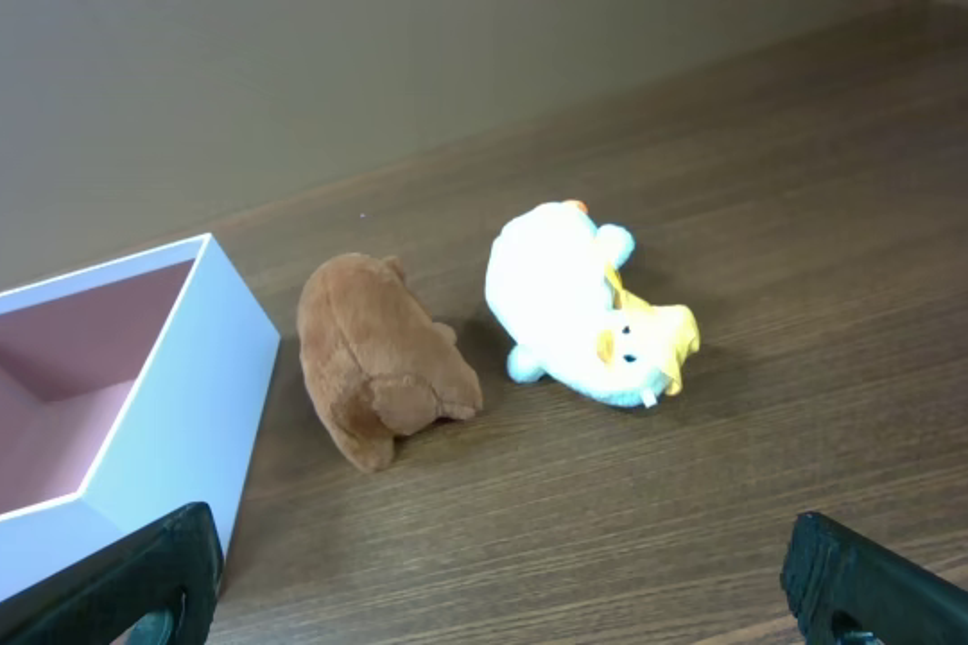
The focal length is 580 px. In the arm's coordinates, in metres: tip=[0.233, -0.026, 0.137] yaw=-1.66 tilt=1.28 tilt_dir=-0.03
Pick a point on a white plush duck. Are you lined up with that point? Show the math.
White plush duck: pixel (612, 343)
Where the gripper would land if lowered straight down: below the picture
Gap right in the picture ≈ 0.023 m
Gap up in the picture ≈ 0.154 m
Picture right, in the arm's axes = (cos(yaw), sin(yaw)) = (cos(-1.66), sin(-1.66)) = (-0.089, -0.996)
Picture up, in the arm's axes = (-sin(yaw), cos(yaw)) = (0.996, -0.089)
Move = gap right × picture right + gap up × picture up = 0.023 × (-0.089, -0.996) + 0.154 × (0.996, -0.089) = (0.151, -0.037) m
Goal = tip + move = (0.233, -0.026) + (0.151, -0.037) = (0.384, -0.063) m
Distance to move = √(0.151² + (-0.037)²) = 0.155 m
Lined up (within 0.02 m)? 0.155 ≥ 0.02, so no
